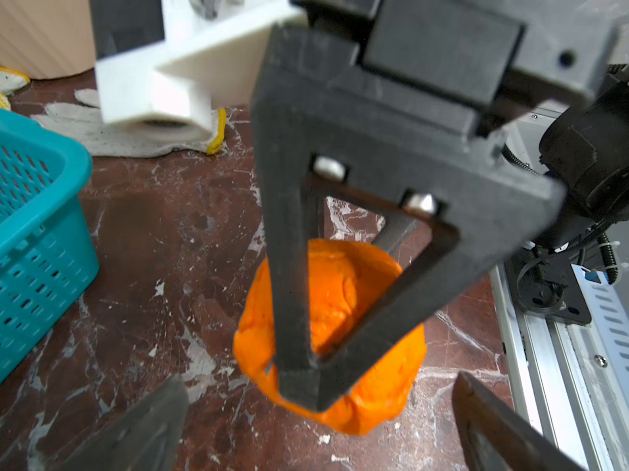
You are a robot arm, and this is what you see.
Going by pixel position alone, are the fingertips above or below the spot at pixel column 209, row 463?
above
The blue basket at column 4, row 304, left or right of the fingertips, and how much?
18.4 cm to the left
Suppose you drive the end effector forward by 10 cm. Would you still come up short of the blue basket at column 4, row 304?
no
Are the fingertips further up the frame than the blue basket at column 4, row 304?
no
